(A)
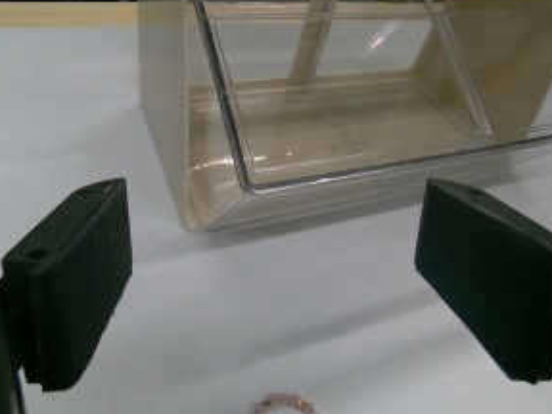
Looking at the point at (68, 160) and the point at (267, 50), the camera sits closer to the point at (68, 160).
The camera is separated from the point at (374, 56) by 15 inches.
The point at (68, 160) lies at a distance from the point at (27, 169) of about 1 inch.
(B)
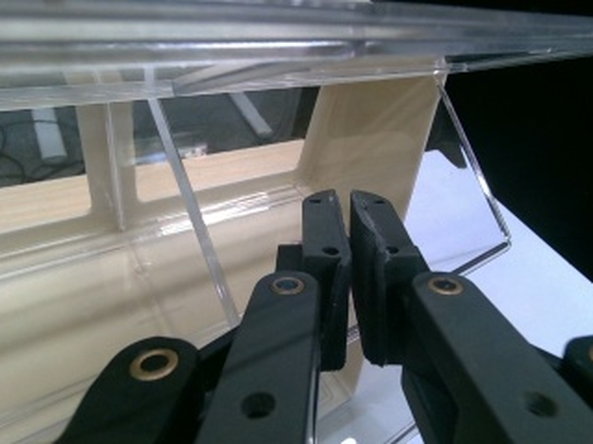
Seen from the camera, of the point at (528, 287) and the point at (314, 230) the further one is the point at (528, 287).
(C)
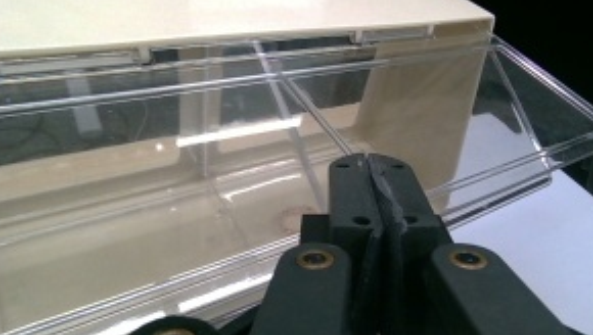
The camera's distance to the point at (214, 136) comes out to 11 inches.
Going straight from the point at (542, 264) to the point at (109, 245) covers 16 inches.
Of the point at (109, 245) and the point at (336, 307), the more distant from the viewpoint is the point at (109, 245).
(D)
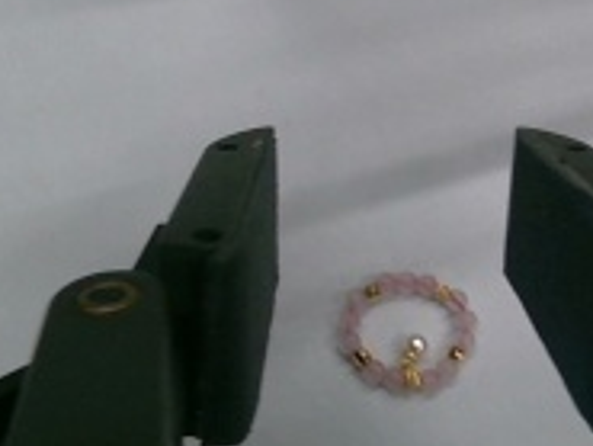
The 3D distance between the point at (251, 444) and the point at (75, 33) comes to 4 inches.
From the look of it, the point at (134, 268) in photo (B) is 8 inches from the camera.
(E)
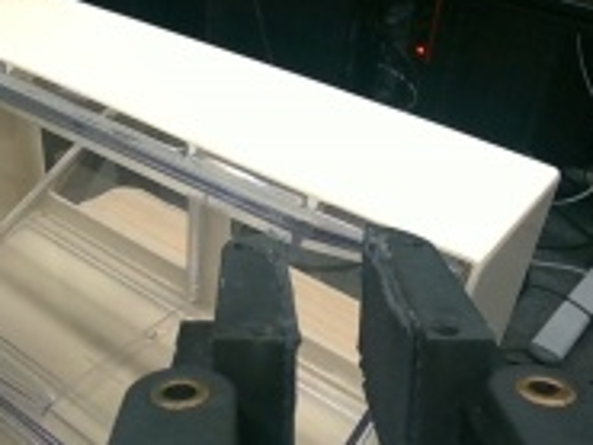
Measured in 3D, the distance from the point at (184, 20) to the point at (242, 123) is 62 inches.
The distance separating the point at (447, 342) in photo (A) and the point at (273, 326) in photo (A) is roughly 4 inches.
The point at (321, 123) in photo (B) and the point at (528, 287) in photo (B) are 13 inches apart.
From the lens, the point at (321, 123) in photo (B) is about 10 inches away.
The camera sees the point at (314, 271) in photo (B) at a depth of 3 inches.
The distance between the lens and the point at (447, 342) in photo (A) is 9 inches.
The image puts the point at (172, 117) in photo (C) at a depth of 10 inches.
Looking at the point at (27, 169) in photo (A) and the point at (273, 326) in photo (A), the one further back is the point at (27, 169) in photo (A).
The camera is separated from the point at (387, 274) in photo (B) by 3 inches.
